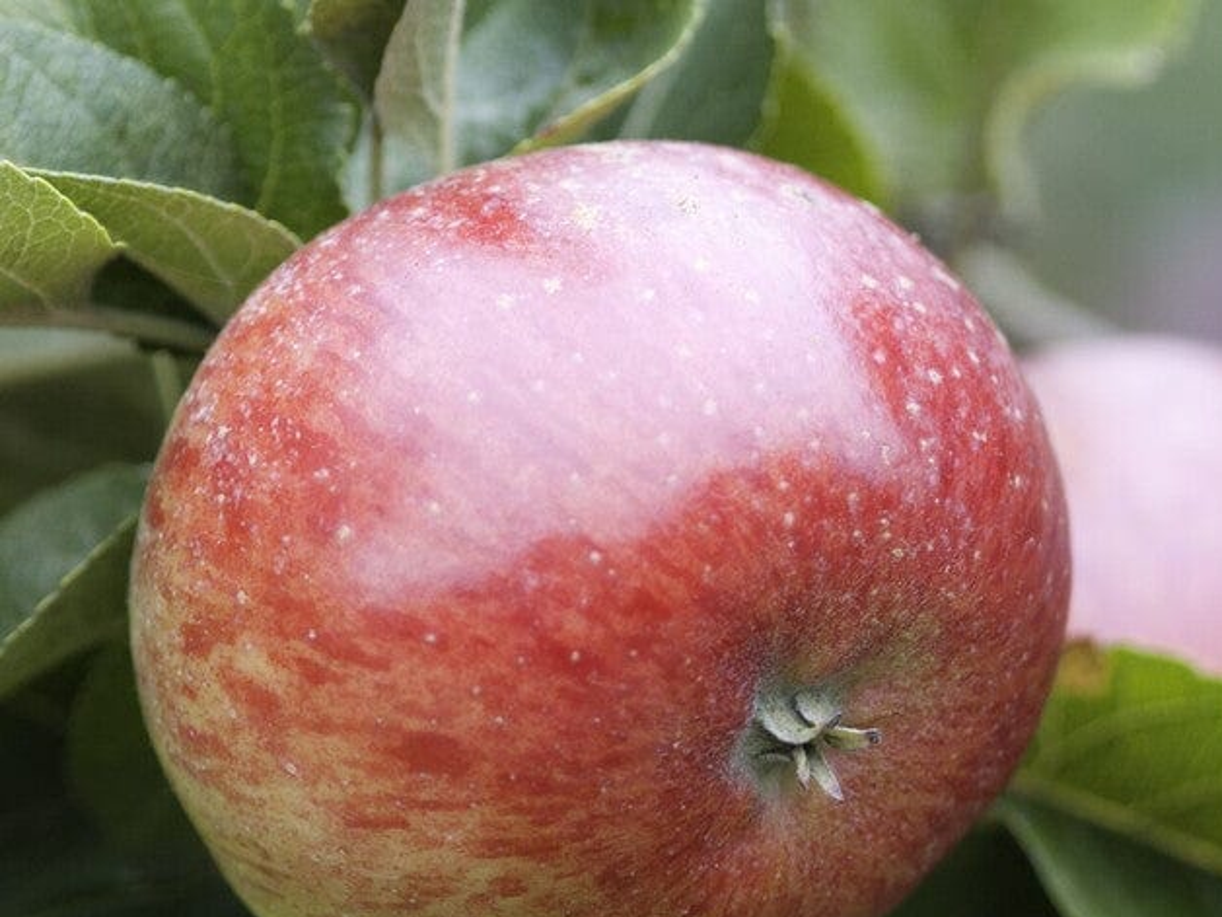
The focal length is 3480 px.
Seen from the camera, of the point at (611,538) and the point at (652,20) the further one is the point at (652,20).
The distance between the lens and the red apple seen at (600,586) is 25.9 cm.
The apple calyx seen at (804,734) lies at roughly 27.2 cm from the camera.
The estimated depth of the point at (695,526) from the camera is 26.1 cm.
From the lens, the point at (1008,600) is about 27.8 cm away.
